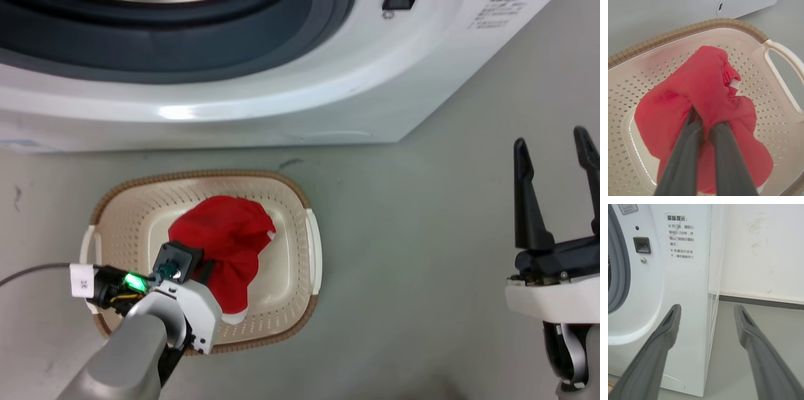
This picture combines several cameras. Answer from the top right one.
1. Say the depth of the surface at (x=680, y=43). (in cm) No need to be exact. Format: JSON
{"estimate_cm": 21}
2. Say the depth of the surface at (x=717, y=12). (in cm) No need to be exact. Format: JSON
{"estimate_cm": 29}
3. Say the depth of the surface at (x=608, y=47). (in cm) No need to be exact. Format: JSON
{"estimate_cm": 27}
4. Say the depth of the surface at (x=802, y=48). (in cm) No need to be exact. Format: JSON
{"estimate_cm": 37}
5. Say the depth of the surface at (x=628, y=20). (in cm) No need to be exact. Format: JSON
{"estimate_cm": 22}
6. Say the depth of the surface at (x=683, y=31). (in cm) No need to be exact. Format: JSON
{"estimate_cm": 20}
